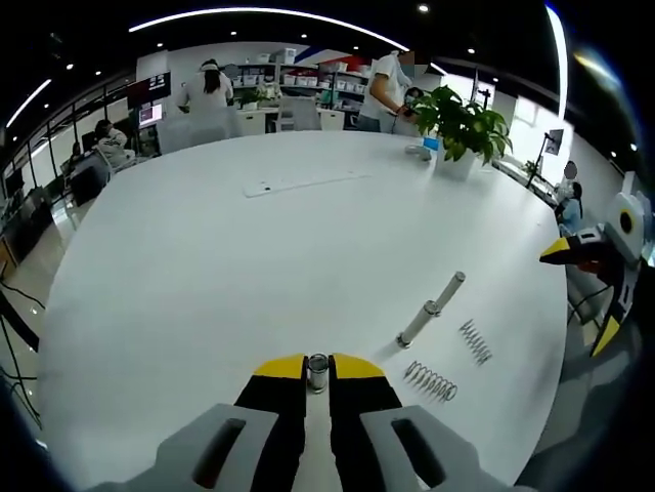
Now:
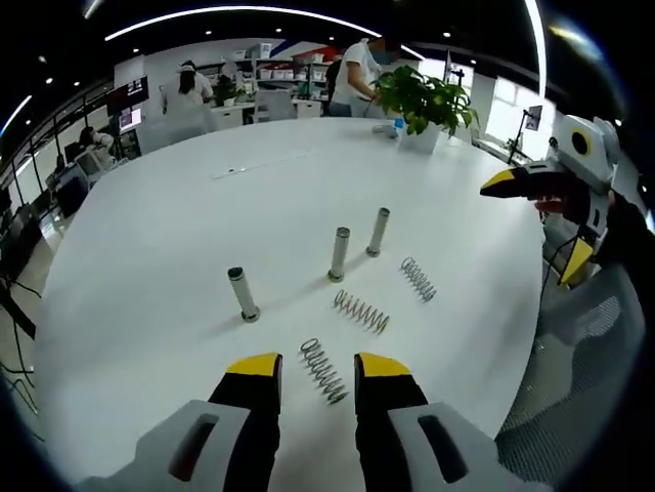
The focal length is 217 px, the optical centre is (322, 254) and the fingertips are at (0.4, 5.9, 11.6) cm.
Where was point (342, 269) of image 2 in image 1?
[409, 332]
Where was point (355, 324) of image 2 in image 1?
[423, 393]
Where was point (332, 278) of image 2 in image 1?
[400, 343]
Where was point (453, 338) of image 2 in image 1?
[500, 399]
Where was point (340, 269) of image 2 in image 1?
[411, 336]
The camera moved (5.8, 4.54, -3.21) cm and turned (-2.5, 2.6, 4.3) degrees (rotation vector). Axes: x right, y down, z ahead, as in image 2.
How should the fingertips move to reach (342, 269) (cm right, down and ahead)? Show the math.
In image 1: (409, 332)
Lens distortion: too large to triangulate
Depth ≈ 20.9 cm
Right of the camera = (x - centre x) × depth / focal length = (342 - 322) × 20.9 / 217 = 1.9 cm
Down from the camera = (y - centre y) × depth / focal length = (269 - 254) × 20.9 / 217 = 1.4 cm
From the fingertips = (right, down, depth) - fingertips = (1.9, 1.4, 20.9) - (0.4, 5.9, 11.6) = (1.5, -4.5, 9.3) cm
Would closing now pinch that exact spot? no
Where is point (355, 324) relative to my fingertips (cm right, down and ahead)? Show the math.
In image 1: (423, 393)
Lens distortion: too large to triangulate
Depth ≈ 18.2 cm
Right of the camera ≈ 2.9 cm
Down from the camera ≈ 6.1 cm
From the fingertips = (right, down, depth) - fingertips = (2.9, 6.1, 18.2) - (0.4, 5.9, 11.6) = (2.5, 0.2, 6.6) cm
Would closing now pinch that exact spot? no
